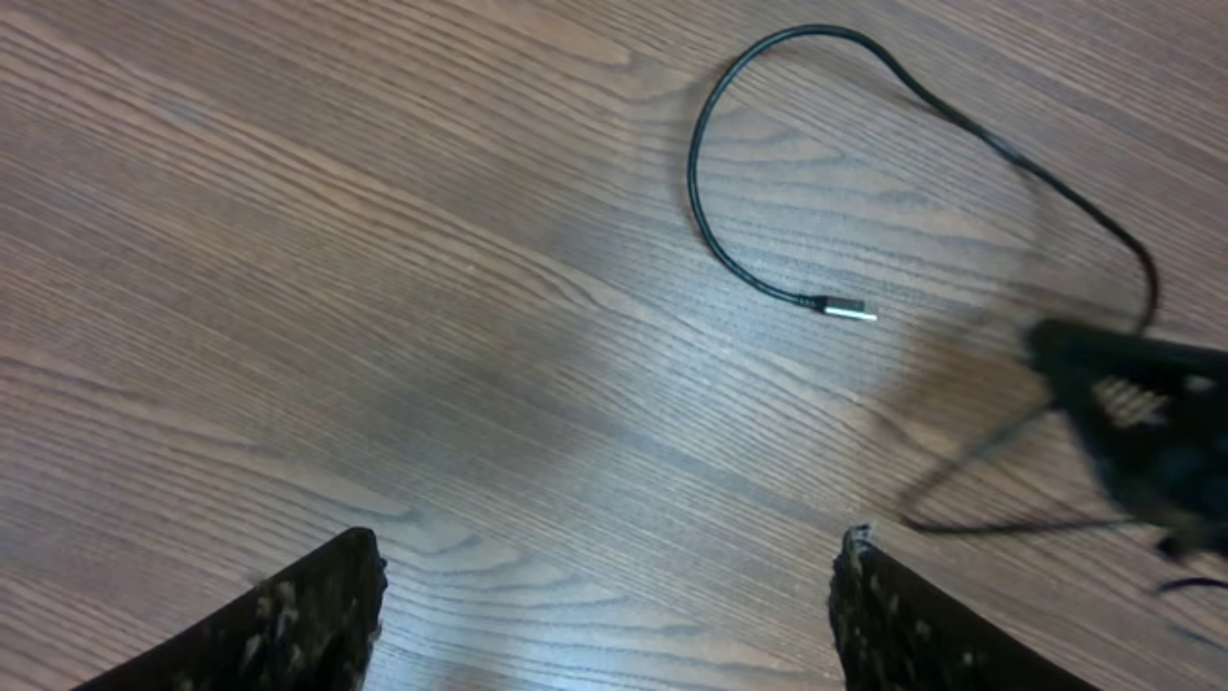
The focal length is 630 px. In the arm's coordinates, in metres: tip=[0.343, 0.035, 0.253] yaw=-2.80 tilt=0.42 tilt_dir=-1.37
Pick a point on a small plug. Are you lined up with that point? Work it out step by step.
Small plug: at (856, 313)
Where the gripper would land: (584, 385)
Offset right in the picture ≈ 0.155 m
Offset up in the picture ≈ 0.042 m
Picture right, in the arm's axes = (cos(yaw), sin(yaw)) = (cos(-2.80), sin(-2.80)) = (-0.942, -0.335)
Picture up, in the arm's axes = (-sin(yaw), cos(yaw)) = (0.335, -0.942)
Move = offset right × picture right + offset up × picture up = 0.155 × (-0.942, -0.335) + 0.042 × (0.335, -0.942) = (-0.132, -0.091) m
Target = tip + move = (0.343, 0.035) + (-0.132, -0.091) = (0.211, -0.056) m
Distance to move = √((-0.132)² + (-0.091)²) = 0.160 m
Lined up (within 0.02 m)? 0.160 ≥ 0.02, so no
